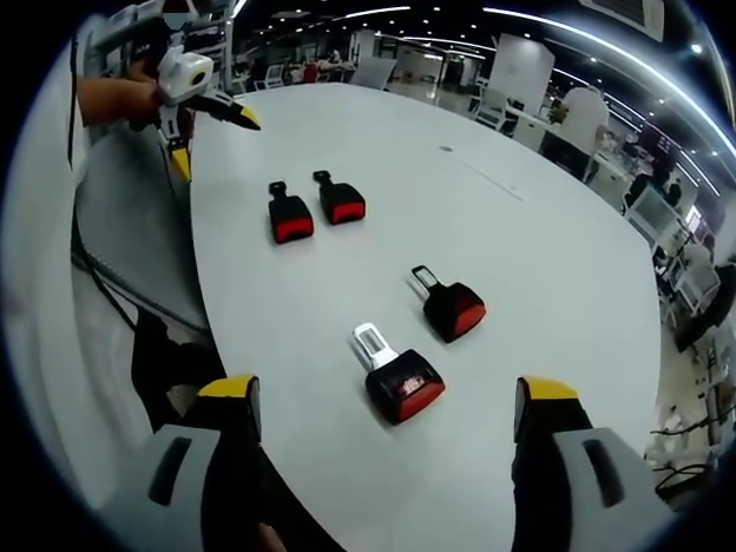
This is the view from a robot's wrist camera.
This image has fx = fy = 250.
**Question:** I need to know if the spot at [304, 421] is closer than 40 centimeters to the camera.
Options: Yes | No
**Answer:** Yes

**Question:** Is the spot at [573, 406] further away from the camera than the spot at [349, 150]?
Options: No | Yes
**Answer:** No

**Question:** What's the z-distance of the spot at [413, 223] from the camera?
Options: 26 centimeters | 37 centimeters | 12 centimeters | 18 centimeters
**Answer:** 37 centimeters

**Question:** Guess how far the spot at [526, 352] is from the lens.
Options: 59 centimeters | 24 centimeters | 38 centimeters
**Answer:** 24 centimeters

